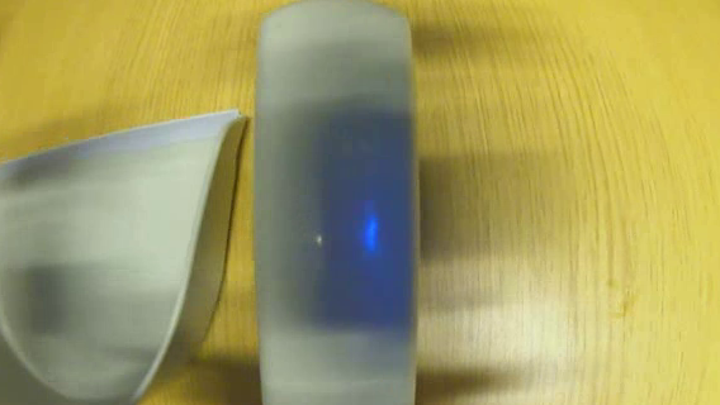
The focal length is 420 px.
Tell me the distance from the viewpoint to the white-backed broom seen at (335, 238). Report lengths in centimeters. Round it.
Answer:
about 8 cm
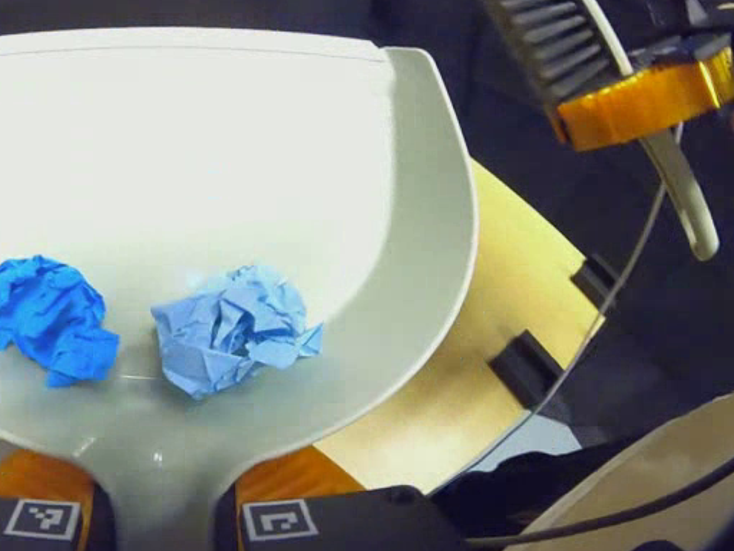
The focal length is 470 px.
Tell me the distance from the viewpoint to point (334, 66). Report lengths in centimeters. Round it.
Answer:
about 16 cm
